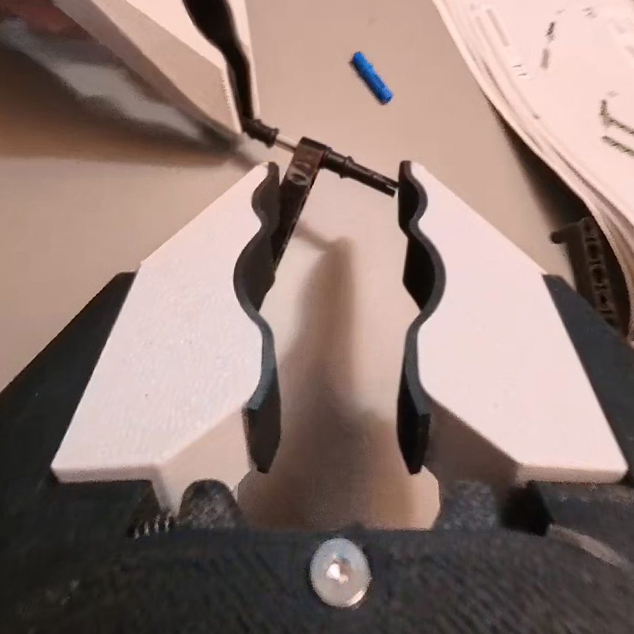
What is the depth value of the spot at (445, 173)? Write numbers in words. nineteen centimetres
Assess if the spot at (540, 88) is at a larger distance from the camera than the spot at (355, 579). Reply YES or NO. YES
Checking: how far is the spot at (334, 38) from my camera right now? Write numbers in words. twenty centimetres
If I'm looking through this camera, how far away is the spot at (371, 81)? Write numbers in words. nineteen centimetres
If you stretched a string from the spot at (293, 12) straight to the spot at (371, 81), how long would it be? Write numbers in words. four centimetres
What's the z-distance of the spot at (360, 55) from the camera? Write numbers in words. nineteen centimetres
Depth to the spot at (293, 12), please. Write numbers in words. nineteen centimetres
